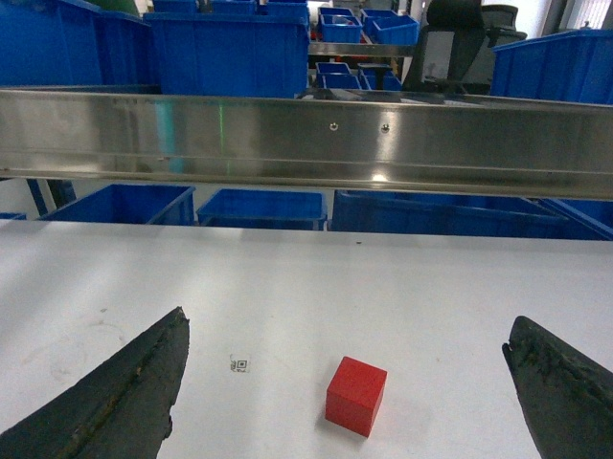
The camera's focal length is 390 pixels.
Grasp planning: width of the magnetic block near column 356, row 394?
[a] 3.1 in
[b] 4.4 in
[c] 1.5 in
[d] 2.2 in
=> [c] 1.5 in
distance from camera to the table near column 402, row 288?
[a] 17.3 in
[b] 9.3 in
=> [a] 17.3 in
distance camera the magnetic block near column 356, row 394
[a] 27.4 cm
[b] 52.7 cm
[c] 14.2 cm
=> [a] 27.4 cm
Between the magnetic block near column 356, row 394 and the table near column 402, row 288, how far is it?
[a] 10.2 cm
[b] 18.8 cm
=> [b] 18.8 cm
